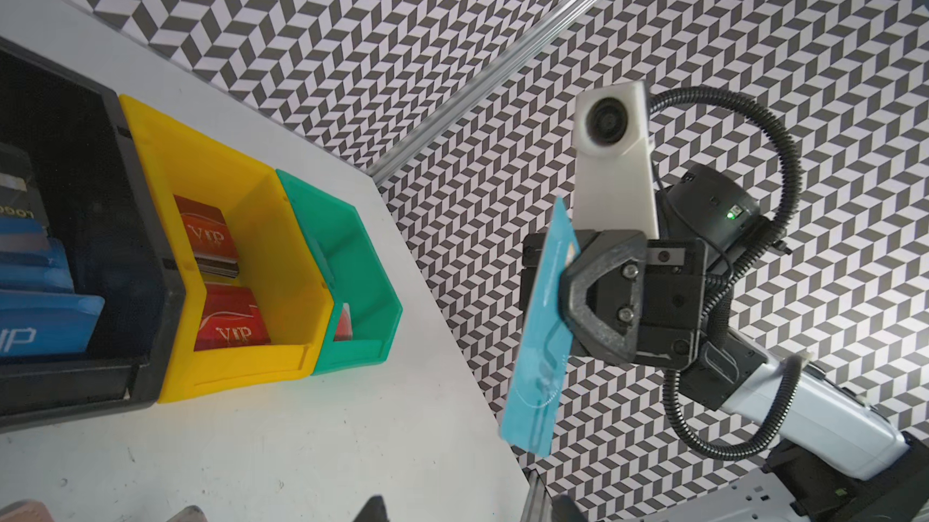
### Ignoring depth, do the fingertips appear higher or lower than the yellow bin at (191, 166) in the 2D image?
lower

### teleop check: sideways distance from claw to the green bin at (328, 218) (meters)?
0.151 m to the left

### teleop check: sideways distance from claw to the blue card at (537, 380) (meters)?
0.032 m to the right

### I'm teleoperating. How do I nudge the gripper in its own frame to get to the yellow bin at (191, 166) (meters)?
0.212 m to the left / 0.045 m up / 0.244 m forward

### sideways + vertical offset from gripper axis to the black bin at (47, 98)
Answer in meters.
0.237 m to the left / 0.090 m up

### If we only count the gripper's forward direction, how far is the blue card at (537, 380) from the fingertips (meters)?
0.048 m

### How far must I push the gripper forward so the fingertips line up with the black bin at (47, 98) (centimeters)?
17.7 cm

